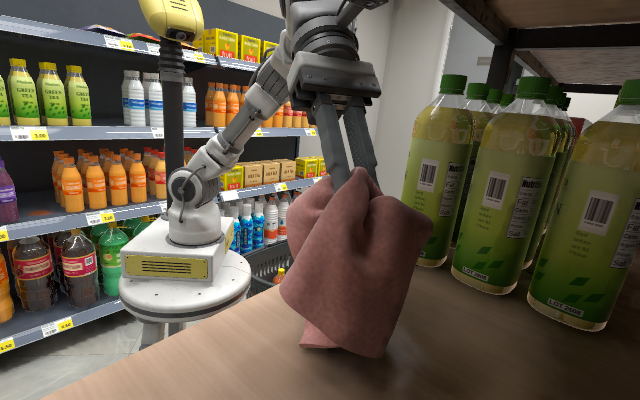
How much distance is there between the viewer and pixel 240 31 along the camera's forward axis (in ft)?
6.776

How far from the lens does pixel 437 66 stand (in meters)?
3.048

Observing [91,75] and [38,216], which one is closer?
[38,216]

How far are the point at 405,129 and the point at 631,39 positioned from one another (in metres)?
2.791

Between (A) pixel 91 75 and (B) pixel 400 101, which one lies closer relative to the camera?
(A) pixel 91 75

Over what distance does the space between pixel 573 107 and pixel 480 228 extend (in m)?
2.752

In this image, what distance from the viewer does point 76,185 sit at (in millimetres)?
1278

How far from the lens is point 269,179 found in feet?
6.572

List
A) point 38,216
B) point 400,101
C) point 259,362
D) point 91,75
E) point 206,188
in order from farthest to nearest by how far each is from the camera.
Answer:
1. point 400,101
2. point 91,75
3. point 38,216
4. point 206,188
5. point 259,362

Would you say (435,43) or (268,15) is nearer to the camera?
(268,15)

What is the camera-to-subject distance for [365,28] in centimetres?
301.1

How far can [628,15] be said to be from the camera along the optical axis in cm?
57.1

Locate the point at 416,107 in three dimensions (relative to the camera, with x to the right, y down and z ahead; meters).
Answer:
(0.954, -0.914, 3.242)

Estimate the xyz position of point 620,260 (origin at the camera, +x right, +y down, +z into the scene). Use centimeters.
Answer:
(29.6, 6.0, 32.3)

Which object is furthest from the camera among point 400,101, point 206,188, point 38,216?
point 400,101

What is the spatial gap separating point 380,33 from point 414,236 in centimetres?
340.9

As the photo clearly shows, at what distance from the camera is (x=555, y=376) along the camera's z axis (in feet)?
0.937

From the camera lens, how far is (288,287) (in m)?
0.252

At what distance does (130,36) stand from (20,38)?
0.430 meters

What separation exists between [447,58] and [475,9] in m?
2.768

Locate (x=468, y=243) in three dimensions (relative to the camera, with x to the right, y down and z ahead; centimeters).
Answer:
(18.7, 5.5, 41.3)

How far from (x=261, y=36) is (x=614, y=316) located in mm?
2299

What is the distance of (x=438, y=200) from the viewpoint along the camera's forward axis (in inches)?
16.92
